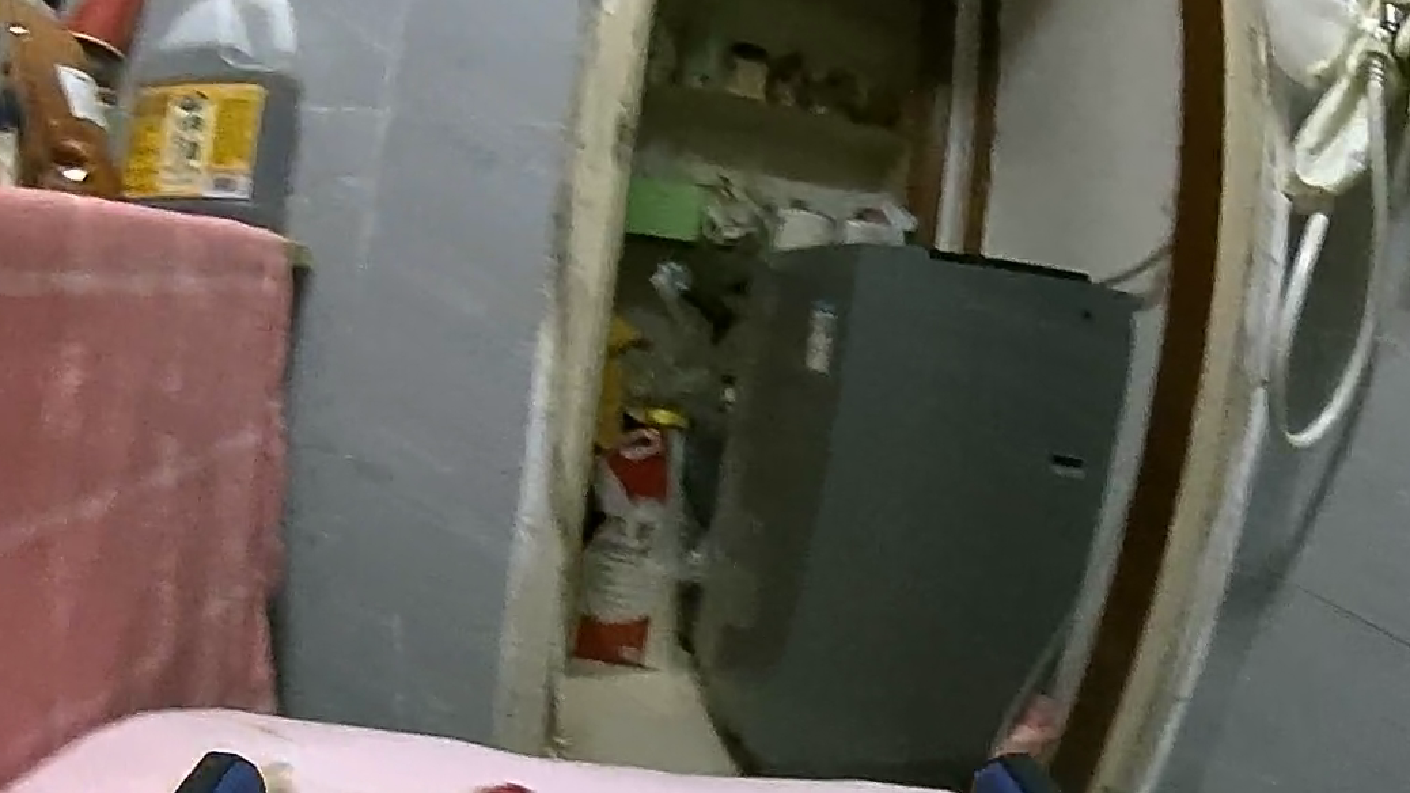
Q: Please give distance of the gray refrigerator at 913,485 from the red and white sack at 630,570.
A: around 0.691 m
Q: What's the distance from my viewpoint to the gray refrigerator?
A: around 1.091 m
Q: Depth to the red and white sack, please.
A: around 1.653 m
